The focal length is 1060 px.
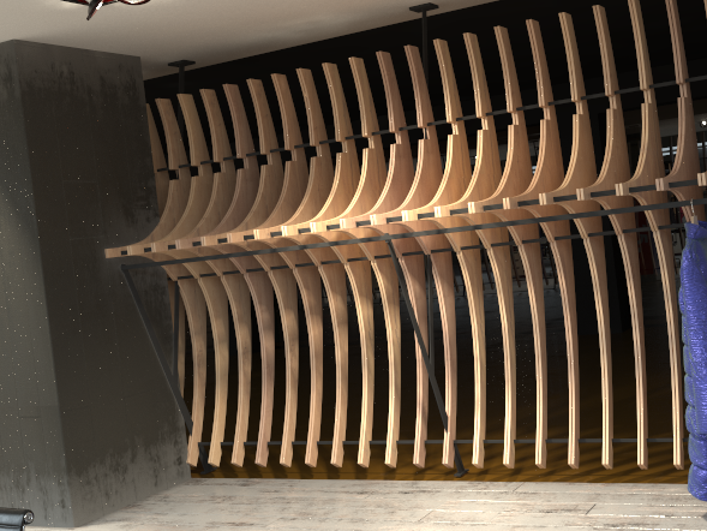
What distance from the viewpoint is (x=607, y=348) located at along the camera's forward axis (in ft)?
19.2

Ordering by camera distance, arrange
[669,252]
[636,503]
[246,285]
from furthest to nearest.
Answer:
[246,285], [669,252], [636,503]

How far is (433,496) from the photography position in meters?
5.80

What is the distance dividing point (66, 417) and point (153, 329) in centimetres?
93

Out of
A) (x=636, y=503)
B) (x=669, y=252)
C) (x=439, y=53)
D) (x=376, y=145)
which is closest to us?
(x=636, y=503)

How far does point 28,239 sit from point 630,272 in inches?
131

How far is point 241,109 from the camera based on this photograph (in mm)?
6858

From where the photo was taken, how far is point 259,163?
47.0 ft

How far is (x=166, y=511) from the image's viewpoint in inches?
242

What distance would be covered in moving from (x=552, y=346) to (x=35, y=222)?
7.11 meters

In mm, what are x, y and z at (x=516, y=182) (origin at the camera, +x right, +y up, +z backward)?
(897, 460, -5887)

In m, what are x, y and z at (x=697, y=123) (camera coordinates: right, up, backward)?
(3.86, 1.60, -12.06)

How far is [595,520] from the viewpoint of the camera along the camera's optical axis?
5034 mm

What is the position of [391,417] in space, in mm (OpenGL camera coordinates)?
(227, -902, -6342)

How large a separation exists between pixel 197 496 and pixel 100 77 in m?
2.63

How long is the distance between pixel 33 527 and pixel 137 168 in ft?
7.48

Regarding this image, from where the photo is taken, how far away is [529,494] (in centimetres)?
563

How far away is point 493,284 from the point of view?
1334 cm

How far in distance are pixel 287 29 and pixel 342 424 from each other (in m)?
2.47

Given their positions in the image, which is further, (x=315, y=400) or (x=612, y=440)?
(x=315, y=400)

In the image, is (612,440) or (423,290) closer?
(612,440)

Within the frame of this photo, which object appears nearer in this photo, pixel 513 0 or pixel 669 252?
pixel 669 252

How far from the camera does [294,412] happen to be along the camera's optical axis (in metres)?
6.75
